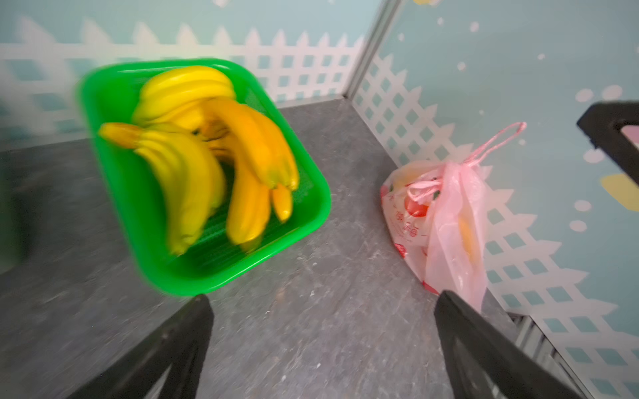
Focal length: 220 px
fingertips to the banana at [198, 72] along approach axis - 0.359m.
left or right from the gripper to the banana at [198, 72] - Left.
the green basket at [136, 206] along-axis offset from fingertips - 0.178m.
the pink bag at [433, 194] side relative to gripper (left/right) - Right.
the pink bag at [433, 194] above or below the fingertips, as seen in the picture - Above.
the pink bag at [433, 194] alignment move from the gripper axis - 0.194m to the right and 0.090m down.
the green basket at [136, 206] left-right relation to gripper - Left.
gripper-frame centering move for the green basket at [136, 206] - 0.231m to the left and 0.051m down.
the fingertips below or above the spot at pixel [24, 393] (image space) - Above.
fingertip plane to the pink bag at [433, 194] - 0.285m.
